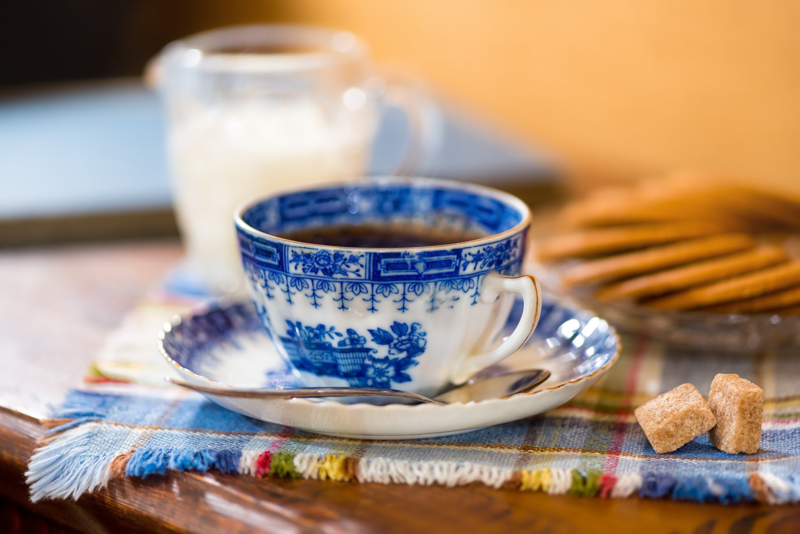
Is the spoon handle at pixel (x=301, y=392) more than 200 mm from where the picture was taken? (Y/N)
Y
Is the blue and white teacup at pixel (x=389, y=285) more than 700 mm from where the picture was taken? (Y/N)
N
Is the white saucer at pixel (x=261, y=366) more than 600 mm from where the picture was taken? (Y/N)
N
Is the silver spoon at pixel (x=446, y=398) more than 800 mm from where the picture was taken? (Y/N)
N
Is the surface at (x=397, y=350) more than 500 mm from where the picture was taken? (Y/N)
N
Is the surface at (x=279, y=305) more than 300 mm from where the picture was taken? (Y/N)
Y
